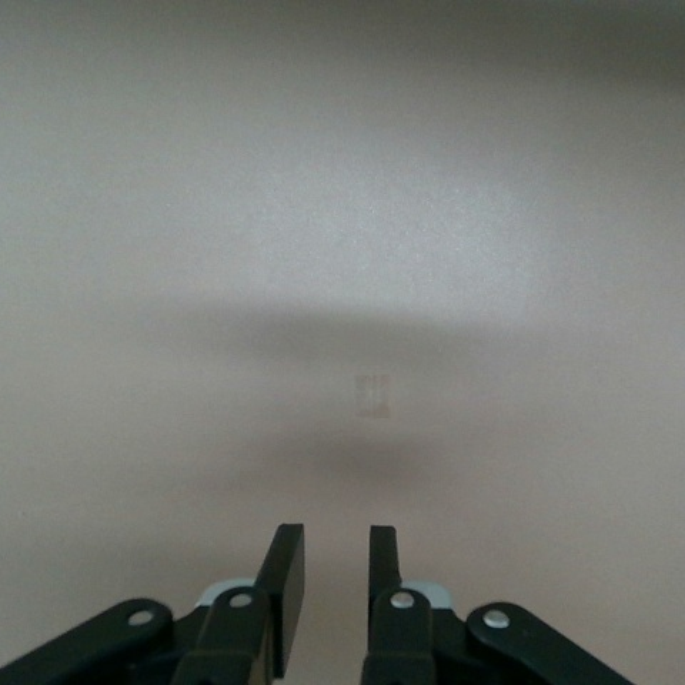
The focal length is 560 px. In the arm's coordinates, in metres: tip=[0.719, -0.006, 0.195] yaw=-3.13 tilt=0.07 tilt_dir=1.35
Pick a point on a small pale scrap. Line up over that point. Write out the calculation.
Small pale scrap: at (373, 386)
Where the gripper would land: (359, 395)
Offset right in the picture ≈ 0.009 m
Offset up in the picture ≈ 0.006 m
Picture right, in the arm's axes = (cos(yaw), sin(yaw)) = (cos(-3.13), sin(-3.13)) = (-1.000, -0.012)
Picture up, in the arm's axes = (-sin(yaw), cos(yaw)) = (0.012, -1.000)
Move = offset right × picture right + offset up × picture up = 0.009 × (-1.000, -0.012) + 0.006 × (0.012, -1.000) = (-0.009, -0.006) m
New position = tip + move = (0.719, -0.006) + (-0.009, -0.006) = (0.710, -0.012) m
Distance to move = √((-0.009)² + (-0.006)²) = 0.011 m
Lined up to begin with (within 0.02 m)? 0.011 < 0.02, so yes
